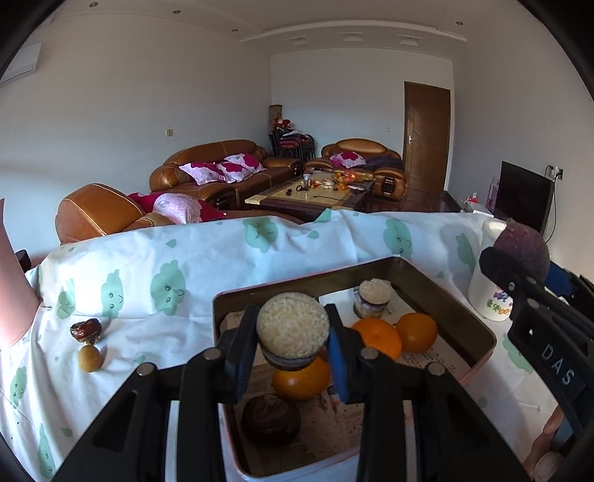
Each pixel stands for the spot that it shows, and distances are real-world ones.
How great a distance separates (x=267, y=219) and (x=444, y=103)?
4.53 m

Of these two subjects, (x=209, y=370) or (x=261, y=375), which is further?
(x=261, y=375)

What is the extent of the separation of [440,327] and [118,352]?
12.81 inches

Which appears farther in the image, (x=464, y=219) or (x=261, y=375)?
(x=464, y=219)

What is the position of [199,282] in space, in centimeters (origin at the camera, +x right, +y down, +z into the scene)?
(-10.1, 3.2, 23.6)

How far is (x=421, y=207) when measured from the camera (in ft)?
9.46

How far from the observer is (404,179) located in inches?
112.15

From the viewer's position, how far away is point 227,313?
19.9 centimetres

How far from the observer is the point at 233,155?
278.4cm

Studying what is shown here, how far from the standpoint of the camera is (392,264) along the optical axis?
0.776 ft

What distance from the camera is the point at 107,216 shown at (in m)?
0.83

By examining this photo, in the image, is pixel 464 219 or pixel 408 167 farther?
pixel 408 167

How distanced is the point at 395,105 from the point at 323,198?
123.79 inches

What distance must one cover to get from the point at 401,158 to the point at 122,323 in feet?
13.22

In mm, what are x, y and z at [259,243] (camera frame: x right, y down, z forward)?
(-34, -11, 250)

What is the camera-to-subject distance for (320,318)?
0.10 meters

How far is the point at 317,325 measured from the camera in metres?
0.10
